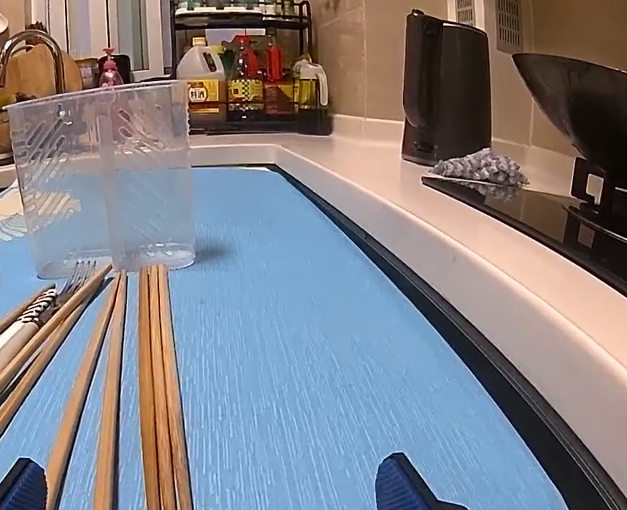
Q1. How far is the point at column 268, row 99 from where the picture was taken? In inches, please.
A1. About 47.7 inches

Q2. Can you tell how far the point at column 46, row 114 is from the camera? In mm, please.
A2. About 290 millimeters

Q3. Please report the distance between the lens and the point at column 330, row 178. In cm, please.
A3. About 52.1 centimeters

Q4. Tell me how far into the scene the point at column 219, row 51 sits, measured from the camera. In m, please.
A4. About 1.158 meters

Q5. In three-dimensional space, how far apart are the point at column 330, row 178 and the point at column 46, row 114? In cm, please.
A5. About 31.8 centimeters

